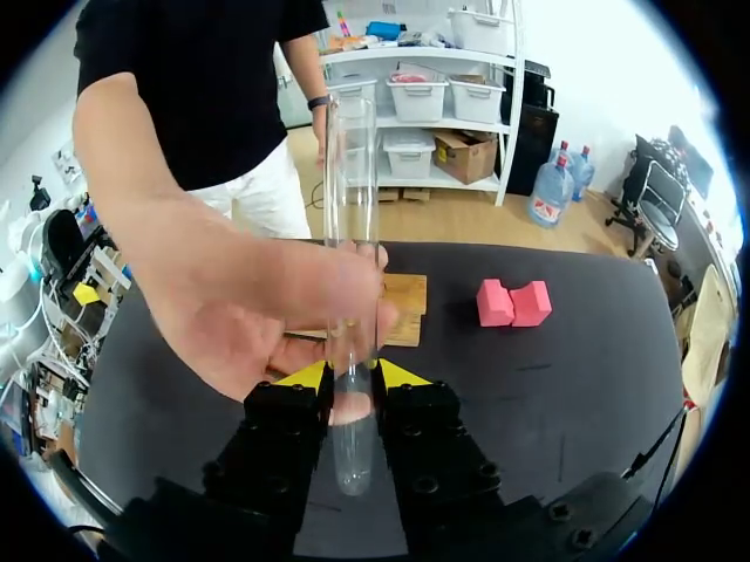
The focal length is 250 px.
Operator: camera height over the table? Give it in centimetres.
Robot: 26.1 cm
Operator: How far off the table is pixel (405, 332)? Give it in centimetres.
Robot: 1.5 cm
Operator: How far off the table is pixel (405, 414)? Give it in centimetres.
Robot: 17.8 cm
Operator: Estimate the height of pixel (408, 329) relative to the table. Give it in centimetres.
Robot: 1.5 cm
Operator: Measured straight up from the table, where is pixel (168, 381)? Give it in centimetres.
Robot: 0.0 cm
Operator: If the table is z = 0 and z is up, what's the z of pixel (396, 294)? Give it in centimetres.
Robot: 8.5 cm
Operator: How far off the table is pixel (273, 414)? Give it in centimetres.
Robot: 18.6 cm
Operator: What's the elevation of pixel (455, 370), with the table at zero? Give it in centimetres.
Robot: 0.0 cm
